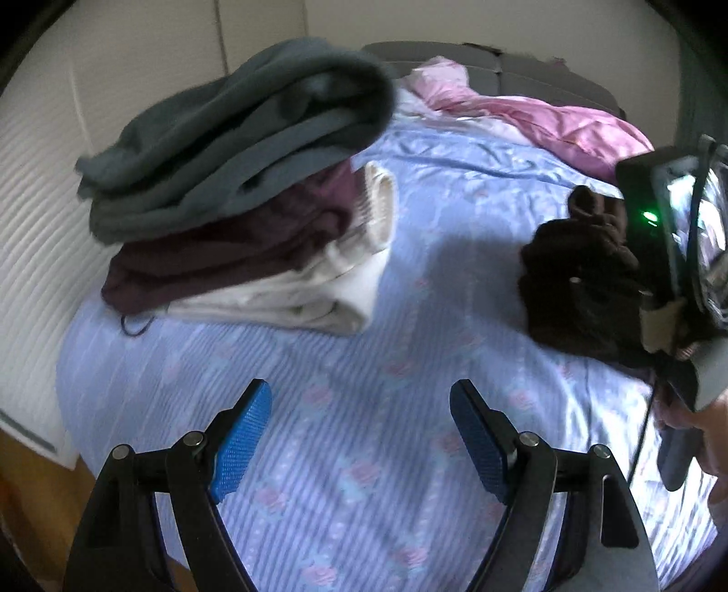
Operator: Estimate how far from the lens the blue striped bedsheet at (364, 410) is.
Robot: 7.6 inches
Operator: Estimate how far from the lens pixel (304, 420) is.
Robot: 7.6 inches
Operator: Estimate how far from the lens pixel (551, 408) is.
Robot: 6.9 inches
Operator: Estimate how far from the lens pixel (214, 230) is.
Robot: 7.7 inches
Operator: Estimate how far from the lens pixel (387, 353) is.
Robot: 8.7 inches
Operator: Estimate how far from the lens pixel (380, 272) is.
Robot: 10.0 inches
